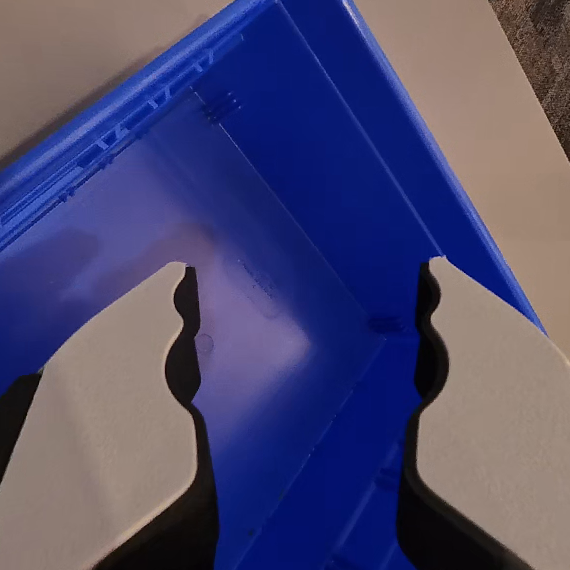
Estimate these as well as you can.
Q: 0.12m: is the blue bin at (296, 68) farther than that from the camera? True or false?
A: True.
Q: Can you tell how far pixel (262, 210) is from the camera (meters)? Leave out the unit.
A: 0.292
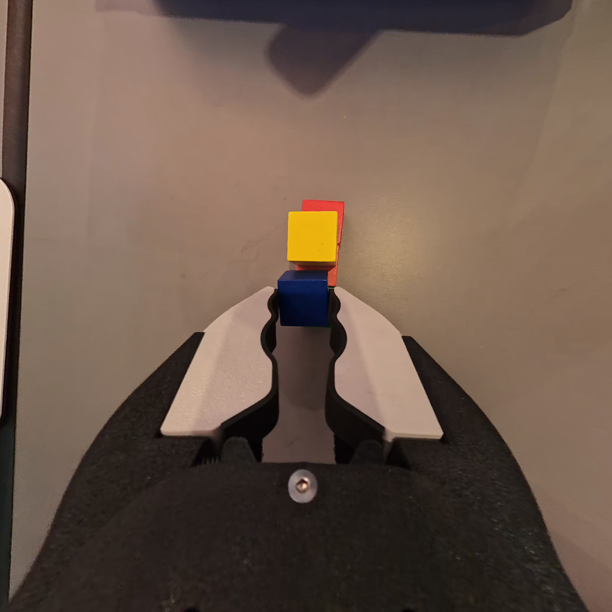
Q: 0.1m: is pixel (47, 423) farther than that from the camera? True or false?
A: True.
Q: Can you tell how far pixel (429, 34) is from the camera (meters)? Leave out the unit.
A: 0.161
